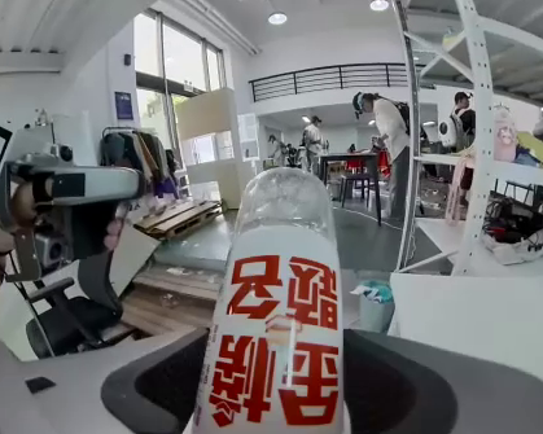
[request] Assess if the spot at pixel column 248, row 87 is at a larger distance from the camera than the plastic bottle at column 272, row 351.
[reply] yes
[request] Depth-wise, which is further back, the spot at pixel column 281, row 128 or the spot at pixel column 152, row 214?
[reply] the spot at pixel column 281, row 128
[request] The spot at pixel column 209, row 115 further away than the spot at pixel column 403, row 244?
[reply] yes
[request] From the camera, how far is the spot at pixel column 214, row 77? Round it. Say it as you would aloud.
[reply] seventeen feet
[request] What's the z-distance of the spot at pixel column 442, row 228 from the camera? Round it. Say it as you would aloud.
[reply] three feet
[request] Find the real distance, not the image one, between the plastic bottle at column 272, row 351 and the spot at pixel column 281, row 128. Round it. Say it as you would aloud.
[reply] twenty-six feet
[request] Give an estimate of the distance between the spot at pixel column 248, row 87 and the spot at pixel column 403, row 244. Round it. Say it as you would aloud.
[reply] twenty-five feet
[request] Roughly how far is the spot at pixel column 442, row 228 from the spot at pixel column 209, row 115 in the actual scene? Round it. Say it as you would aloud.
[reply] eleven feet
